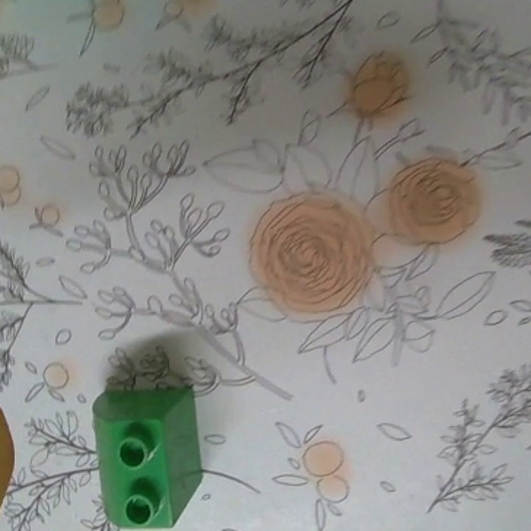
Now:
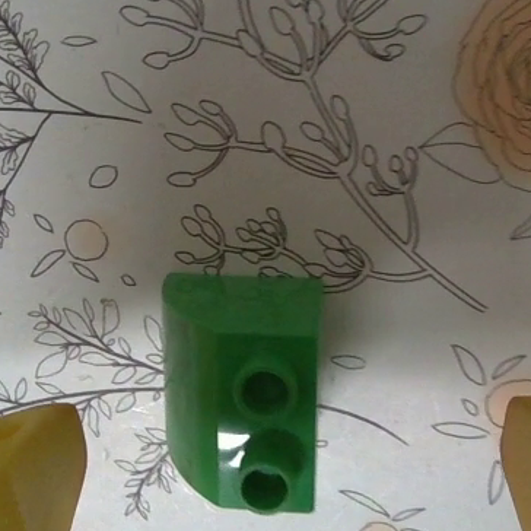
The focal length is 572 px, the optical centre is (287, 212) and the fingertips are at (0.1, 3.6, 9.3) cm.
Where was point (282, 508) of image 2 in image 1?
[150, 523]
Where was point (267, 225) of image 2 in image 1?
[157, 357]
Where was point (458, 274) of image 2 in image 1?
[272, 377]
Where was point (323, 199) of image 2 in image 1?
[187, 338]
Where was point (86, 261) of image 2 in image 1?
[57, 389]
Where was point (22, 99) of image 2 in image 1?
[16, 296]
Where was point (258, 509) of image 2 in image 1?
[137, 524]
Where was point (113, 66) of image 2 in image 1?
[64, 273]
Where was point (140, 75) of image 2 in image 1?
[79, 277]
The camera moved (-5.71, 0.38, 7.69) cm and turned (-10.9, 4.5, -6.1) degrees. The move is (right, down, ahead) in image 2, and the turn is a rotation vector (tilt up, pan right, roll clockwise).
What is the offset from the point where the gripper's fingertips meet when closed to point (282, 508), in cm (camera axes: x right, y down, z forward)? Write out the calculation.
Same point in image 1: (150, 523)
Lens distortion: small
With the camera's turn undone = (150, 523) rotated by (10.9, -4.5, 6.1) degrees = (89, 382)
Shift in x = 89 - 282 = -193 px
Pixels from centre = 89 - 287 = -198 px
Depth = (focal length * move right - pixels from centre * move ahead) / shift = (572 * (-5.71) - (-198) * 7.69) / (-193) = (-3266.12 - (-1522.62)) / (-193) = -1743.5 / (-193) = 9.0 cm
Right of the camera = (x - centre x) * depth / focal length = (282 - 287) * 9.0 / 572 = -0.1 cm
Down from the camera = (y - centre y) * depth / focal length = (508 - 212) * 9.0 / 572 = 4.7 cm
From the fingertips = (right, down, depth) - fingertips = (-0.1, 4.7, 9.0) - (0.1, 3.6, 9.3) = (-0.2, 1.1, -0.3) cm
Between the fingers? yes
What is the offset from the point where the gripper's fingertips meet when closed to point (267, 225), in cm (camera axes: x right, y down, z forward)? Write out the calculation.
Same point in image 1: (157, 357)
Lens distortion: small
With the camera's turn undone = (157, 357) rotated by (10.9, -4.5, 6.1) degrees = (104, 230)
Shift in x = 104 - 267 = -163 px
Pixels from centre = 104 - 287 = -183 px
Depth = (focal length * move right - pixels from centre * move ahead) / shift = (572 * (-5.71) - (-183) * 7.69) / (-163) = (-3266.12 - (-1407.27)) / (-163) = -1858.85 / (-163) = 11.4 cm
Right of the camera = (x - centre x) * depth / focal length = (267 - 287) * 11.4 / 572 = -0.4 cm
Down from the camera = (y - centre y) * depth / focal length = (225 - 212) * 11.4 / 572 = 0.3 cm
From the fingertips = (right, down, depth) - fingertips = (-0.4, 0.3, 11.4) - (0.1, 3.6, 9.3) = (-0.5, -3.3, 2.1) cm
Between the fingers? no
